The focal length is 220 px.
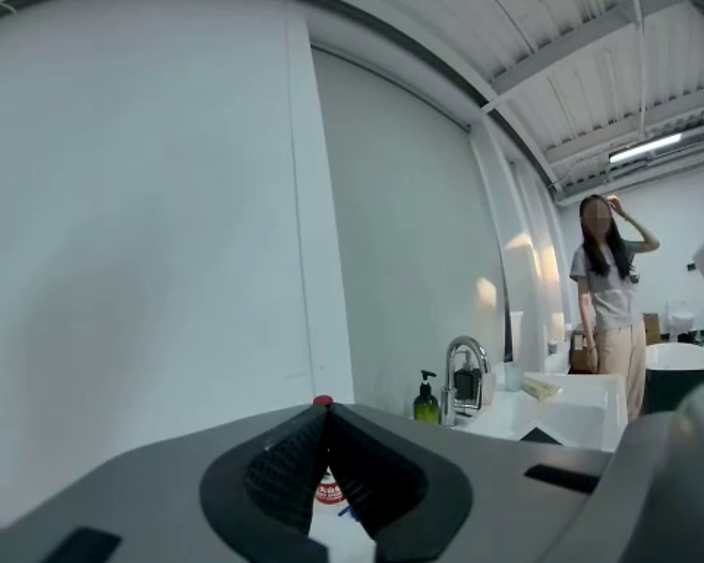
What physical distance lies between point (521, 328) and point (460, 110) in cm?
190.2

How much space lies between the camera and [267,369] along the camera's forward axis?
0.38 meters

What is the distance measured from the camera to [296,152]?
50.6 cm

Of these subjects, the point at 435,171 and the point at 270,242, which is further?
the point at 435,171

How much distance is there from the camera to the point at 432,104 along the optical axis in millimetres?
1478

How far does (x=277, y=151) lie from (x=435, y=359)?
0.99 metres

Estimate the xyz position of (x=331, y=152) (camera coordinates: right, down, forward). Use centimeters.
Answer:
(-7.2, -50.8, 80.8)

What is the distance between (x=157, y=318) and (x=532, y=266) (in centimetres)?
215.0

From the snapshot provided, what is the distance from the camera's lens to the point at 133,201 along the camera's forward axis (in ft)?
0.97

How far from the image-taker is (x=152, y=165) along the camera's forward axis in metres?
0.32

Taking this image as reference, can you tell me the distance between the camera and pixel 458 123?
1.75 meters

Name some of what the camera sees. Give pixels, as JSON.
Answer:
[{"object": "person", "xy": [609, 299]}]

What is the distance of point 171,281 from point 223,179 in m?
0.24

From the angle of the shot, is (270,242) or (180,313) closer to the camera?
(180,313)

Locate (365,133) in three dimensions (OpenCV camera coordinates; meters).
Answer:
(0.073, -0.695, 0.948)

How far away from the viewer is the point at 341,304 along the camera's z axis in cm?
50.2

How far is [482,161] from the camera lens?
176.2cm

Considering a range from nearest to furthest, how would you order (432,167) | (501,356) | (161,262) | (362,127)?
(161,262), (362,127), (432,167), (501,356)
